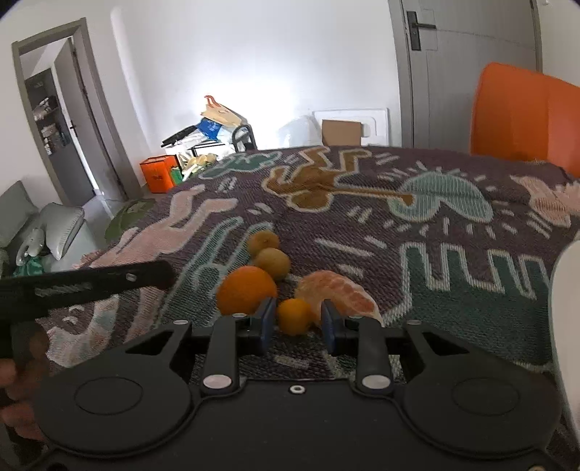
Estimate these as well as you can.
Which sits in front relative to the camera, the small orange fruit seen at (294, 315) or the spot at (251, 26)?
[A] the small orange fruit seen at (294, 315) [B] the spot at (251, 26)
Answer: A
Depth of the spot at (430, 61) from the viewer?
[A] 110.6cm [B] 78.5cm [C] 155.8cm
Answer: A
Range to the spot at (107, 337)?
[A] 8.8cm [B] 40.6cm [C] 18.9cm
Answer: C
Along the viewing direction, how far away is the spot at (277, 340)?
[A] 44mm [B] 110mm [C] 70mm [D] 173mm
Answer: D
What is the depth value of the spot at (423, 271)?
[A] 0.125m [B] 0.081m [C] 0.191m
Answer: C
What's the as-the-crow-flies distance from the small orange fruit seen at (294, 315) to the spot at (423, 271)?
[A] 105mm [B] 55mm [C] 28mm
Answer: A
